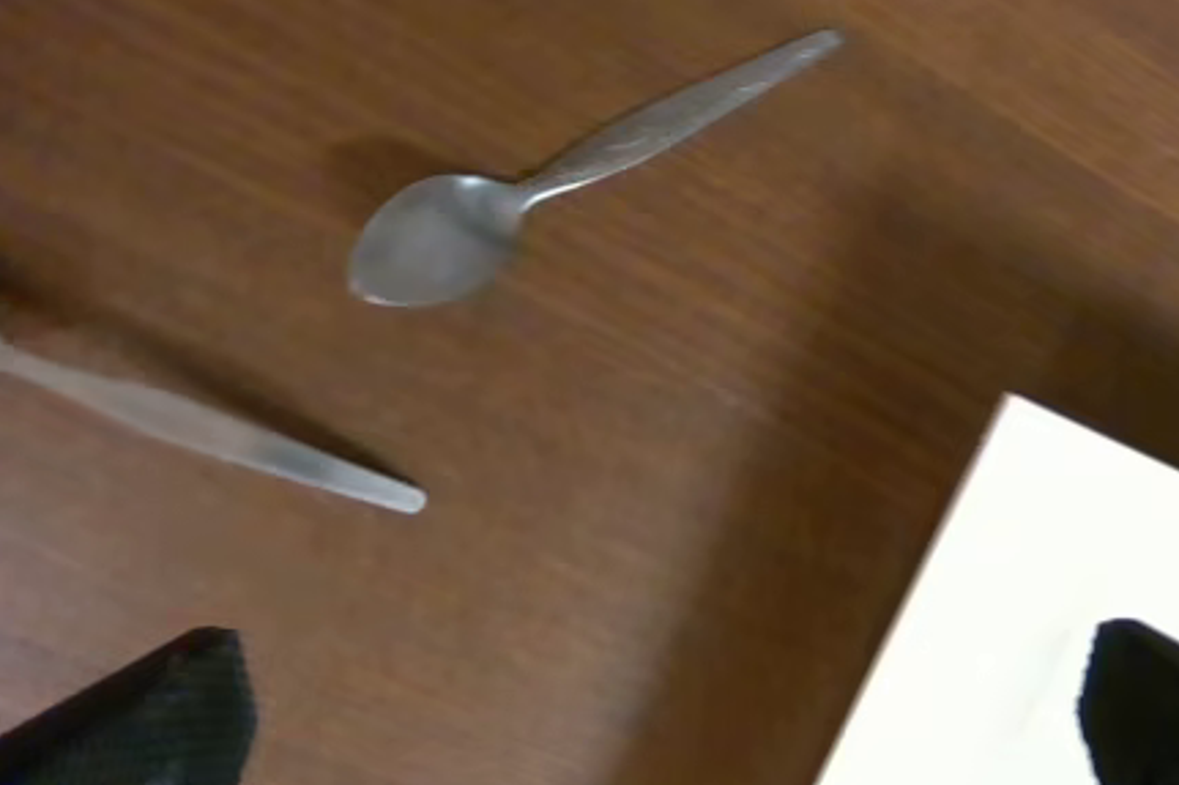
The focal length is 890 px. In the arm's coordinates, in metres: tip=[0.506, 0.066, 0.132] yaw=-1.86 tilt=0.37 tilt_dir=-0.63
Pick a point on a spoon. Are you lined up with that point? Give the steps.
Spoon: pixel (436, 247)
Spot straight below the gripper: (601, 429)
Error right in the image ~ -0.041 m
Error up in the image ~ 0.046 m
Image right, in the arm's axes = (cos(yaw), sin(yaw)) = (cos(-1.86), sin(-1.86)) = (-0.285, -0.958)
Image up, in the arm's axes = (-sin(yaw), cos(yaw)) = (0.958, -0.285)
Move = error right * image right + error up * image up = -0.041 * (-0.285, -0.958) + 0.046 * (0.958, -0.285) = (0.056, 0.026) m
New position = tip + move = (0.506, 0.066) + (0.056, 0.026) = (0.562, 0.092) m
Distance to move = sqrt(0.056**2 + 0.026**2) = 0.062 m
Lined up (within 0.02 m)? 0.062 >= 0.02, so no
